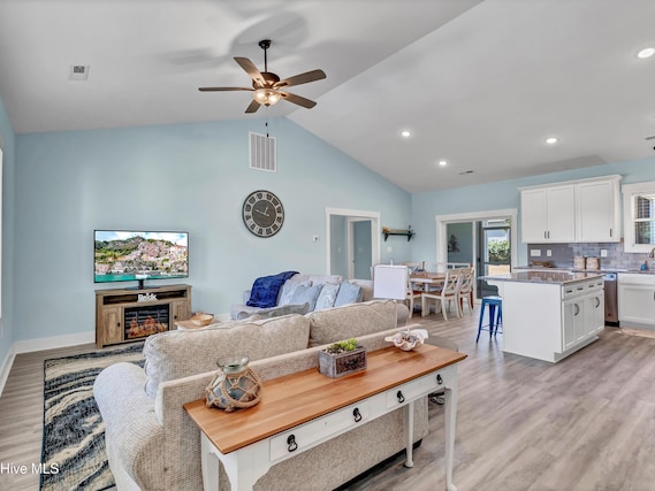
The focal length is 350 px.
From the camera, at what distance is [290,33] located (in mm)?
3342

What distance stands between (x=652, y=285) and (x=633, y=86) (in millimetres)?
2871

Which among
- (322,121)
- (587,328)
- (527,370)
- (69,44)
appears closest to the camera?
(69,44)

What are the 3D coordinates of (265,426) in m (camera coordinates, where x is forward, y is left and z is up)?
(1.19, 0.21, -0.61)

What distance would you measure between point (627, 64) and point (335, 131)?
4.19 m

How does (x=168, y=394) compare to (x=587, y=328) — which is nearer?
(x=168, y=394)

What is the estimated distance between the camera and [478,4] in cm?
339

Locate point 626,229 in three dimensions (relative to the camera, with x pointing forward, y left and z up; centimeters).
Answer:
(572, -479, 26)

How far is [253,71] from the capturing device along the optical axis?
3.04m

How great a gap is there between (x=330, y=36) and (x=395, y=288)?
2555mm

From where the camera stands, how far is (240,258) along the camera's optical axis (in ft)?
19.6

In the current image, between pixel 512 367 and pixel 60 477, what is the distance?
3.98 metres

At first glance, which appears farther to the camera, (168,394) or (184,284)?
(184,284)

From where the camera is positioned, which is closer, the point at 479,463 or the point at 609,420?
the point at 479,463

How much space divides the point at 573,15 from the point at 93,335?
21.6 feet

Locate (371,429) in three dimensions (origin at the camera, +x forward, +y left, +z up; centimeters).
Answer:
(197, -24, -102)

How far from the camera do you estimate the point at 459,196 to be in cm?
807

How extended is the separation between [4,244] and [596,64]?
21.7 ft

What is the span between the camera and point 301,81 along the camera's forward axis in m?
3.17

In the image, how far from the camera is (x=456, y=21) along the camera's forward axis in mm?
3648

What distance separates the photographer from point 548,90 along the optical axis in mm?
4433

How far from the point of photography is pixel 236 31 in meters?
3.09

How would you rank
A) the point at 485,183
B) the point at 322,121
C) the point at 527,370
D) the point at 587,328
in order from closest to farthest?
the point at 527,370 < the point at 587,328 < the point at 322,121 < the point at 485,183
